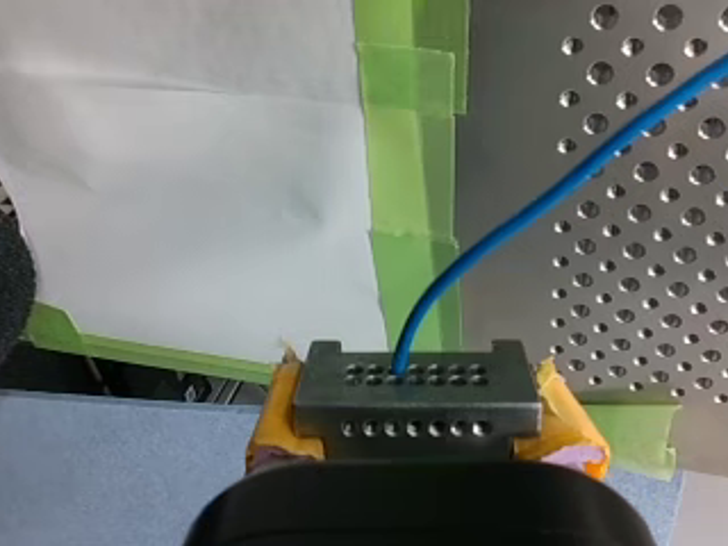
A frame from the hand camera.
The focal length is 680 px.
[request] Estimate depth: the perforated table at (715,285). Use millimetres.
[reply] It's 291 millimetres away.
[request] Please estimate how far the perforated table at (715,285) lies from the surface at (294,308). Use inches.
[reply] It's about 8.7 inches.
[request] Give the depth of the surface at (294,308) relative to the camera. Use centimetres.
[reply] Close to 39.9 centimetres.
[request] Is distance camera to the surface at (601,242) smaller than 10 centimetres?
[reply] No
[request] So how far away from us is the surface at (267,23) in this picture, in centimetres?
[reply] It's 28.1 centimetres away.
